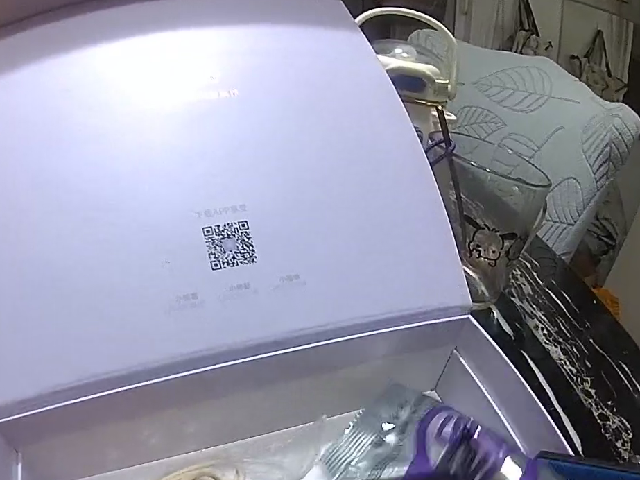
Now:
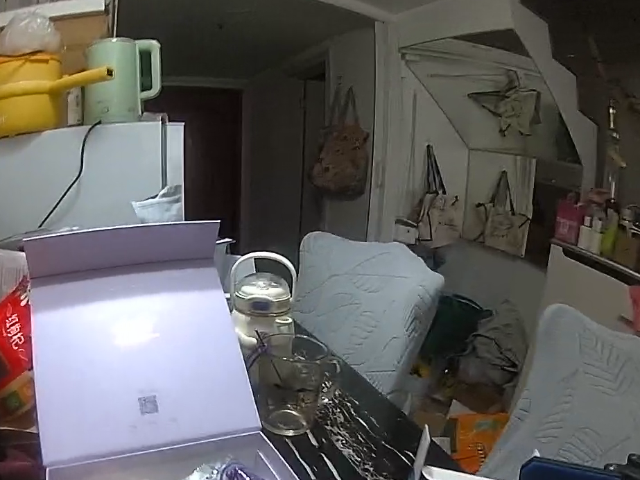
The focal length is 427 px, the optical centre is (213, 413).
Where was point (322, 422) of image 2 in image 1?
[507, 292]
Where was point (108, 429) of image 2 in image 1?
[128, 312]
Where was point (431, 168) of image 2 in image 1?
[523, 7]
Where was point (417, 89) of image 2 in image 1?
out of view
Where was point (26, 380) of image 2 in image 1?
out of view
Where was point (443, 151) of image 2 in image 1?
out of view
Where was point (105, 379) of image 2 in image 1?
[117, 189]
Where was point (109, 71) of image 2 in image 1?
out of view
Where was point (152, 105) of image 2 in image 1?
out of view
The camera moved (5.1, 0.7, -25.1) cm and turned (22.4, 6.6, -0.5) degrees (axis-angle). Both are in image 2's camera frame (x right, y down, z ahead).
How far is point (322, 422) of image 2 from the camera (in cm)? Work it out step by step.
Match in image 1: (507, 292)
Lens distortion: too large to triangulate
Estimated depth ~ 56.4 cm
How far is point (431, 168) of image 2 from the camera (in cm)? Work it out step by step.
Match in image 1: (523, 7)
Lens distortion: too large to triangulate
Estimated depth ~ 169.0 cm
